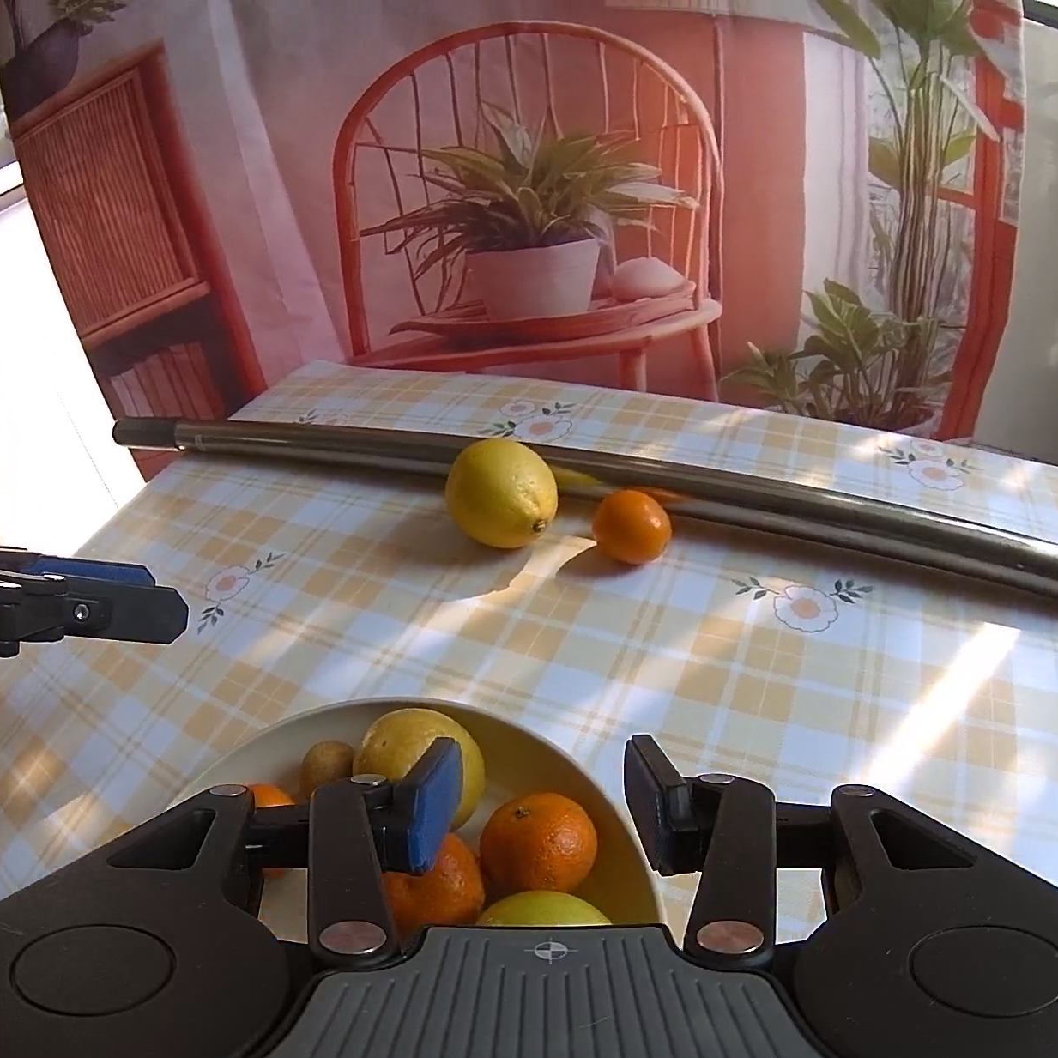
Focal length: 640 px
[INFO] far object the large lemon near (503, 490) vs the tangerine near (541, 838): The large lemon
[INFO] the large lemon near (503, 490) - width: 59mm
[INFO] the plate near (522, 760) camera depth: 225mm
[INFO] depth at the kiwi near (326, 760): 220mm
